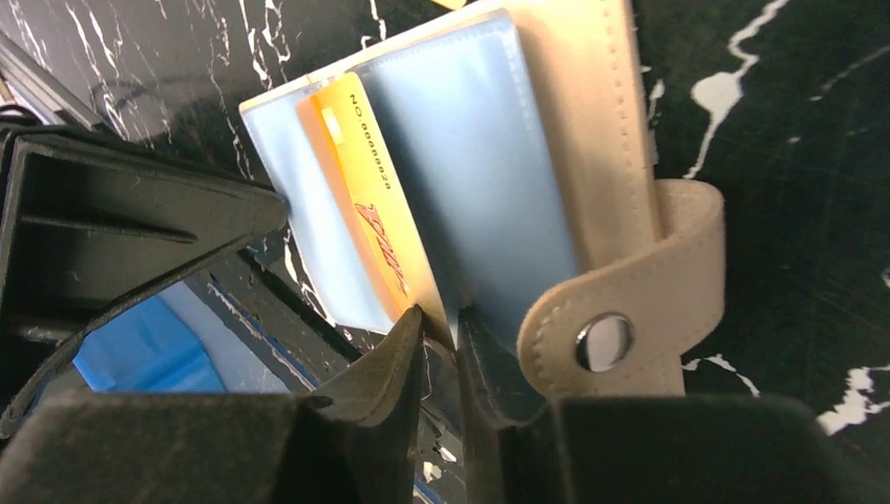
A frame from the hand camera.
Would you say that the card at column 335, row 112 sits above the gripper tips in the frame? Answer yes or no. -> Yes.
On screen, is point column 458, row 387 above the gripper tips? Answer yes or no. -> No.
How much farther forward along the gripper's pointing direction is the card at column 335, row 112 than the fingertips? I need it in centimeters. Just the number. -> 2.6
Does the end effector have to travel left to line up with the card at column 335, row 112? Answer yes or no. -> Yes.
